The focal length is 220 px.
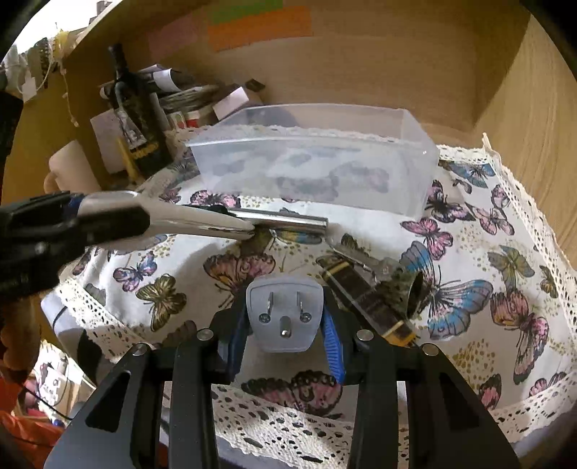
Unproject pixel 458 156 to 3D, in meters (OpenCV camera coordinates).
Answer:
(0.284, -0.135, 0.259)

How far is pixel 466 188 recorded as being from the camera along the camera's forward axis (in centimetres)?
21.8

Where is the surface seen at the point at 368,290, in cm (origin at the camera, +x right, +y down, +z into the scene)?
(5.7, 3.4, 13.8)

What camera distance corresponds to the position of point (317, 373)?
113 millimetres

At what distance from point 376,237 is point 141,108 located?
16.15 inches

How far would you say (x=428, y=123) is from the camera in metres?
0.314

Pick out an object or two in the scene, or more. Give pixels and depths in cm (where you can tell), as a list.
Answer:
- metal rod [281,218]: 19.9 cm
- grey plug adapter [285,311]: 10.3 cm
- dark bottle [138,119]: 28.4 cm
- key [361,258]: 17.1 cm
- clear plastic box [317,162]

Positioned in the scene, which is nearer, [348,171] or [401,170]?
[401,170]

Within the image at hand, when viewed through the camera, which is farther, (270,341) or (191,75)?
(191,75)

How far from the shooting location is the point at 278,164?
0.208 metres

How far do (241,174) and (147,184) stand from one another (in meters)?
0.215

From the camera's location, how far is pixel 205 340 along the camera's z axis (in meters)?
0.073

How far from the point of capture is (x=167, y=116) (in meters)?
0.331

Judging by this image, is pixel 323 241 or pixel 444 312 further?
pixel 323 241

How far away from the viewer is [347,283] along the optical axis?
0.477ft

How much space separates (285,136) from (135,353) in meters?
0.190

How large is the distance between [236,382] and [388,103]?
0.451 m

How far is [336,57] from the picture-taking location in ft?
0.946
